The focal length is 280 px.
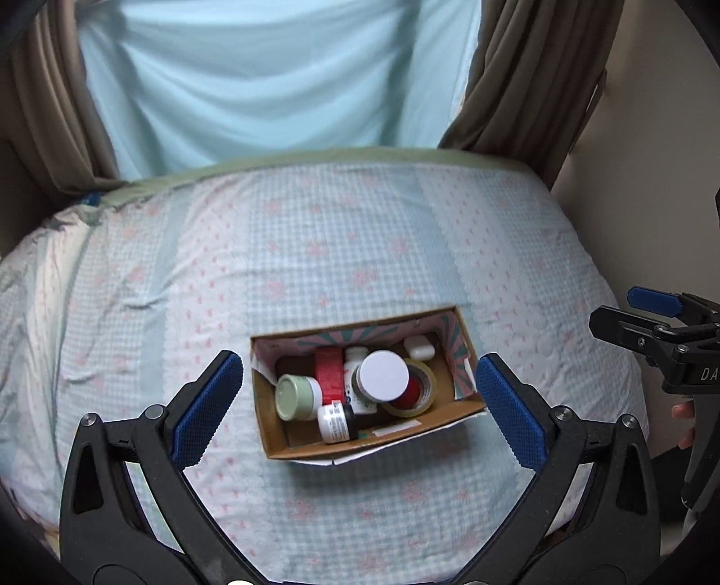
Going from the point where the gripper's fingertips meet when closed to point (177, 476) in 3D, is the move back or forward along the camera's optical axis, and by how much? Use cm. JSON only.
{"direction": "back", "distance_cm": 8.7}

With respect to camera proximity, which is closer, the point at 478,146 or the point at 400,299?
the point at 400,299

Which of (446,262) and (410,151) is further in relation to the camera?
(410,151)

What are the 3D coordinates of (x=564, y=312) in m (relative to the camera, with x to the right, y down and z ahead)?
(0.486, 0.087, 0.530)

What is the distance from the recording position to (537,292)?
55.3 cm

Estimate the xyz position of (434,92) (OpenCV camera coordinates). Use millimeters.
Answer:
(264, -654, 807)

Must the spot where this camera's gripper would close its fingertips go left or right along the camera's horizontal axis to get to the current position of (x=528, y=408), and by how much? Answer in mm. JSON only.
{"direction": "right", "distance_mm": 56}

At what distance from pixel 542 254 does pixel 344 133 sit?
766 millimetres

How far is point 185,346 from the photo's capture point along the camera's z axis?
1.409 ft

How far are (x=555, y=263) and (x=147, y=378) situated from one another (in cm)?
96.6

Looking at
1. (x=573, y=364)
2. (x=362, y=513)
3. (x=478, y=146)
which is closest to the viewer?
(x=362, y=513)

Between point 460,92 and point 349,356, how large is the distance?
0.939m

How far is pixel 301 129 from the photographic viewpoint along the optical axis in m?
0.864

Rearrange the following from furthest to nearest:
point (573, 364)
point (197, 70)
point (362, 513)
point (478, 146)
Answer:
1. point (478, 146)
2. point (197, 70)
3. point (573, 364)
4. point (362, 513)

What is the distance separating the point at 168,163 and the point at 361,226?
2.773ft

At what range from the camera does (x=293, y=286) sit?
51.4 centimetres

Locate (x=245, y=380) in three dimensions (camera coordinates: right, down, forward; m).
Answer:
(-0.194, 0.178, 0.417)

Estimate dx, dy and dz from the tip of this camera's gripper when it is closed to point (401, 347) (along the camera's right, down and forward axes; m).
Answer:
(0.072, 0.091, 0.339)

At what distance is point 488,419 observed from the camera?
0.413 metres

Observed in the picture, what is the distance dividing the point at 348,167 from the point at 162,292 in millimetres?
545

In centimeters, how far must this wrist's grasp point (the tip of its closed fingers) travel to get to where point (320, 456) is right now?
26.1

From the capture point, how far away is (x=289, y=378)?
1.209ft

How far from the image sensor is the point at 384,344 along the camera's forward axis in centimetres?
46.2

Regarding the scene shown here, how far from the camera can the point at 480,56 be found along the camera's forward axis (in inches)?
22.24

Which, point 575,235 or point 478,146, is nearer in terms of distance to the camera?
point 575,235

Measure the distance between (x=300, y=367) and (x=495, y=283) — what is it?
1.423 ft

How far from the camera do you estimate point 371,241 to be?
58.2cm
